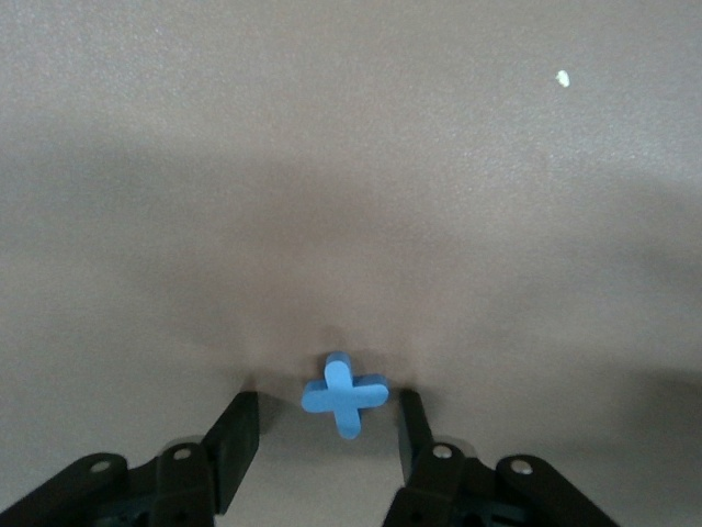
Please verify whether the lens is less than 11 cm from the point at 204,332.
No

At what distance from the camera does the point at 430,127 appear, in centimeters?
I'd say 13.4 cm.

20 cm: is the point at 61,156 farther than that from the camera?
No

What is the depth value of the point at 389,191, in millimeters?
I'd say 138 mm.

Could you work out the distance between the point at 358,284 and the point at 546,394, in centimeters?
~8.1 cm

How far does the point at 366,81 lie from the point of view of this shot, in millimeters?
Roughly 130 mm from the viewpoint.

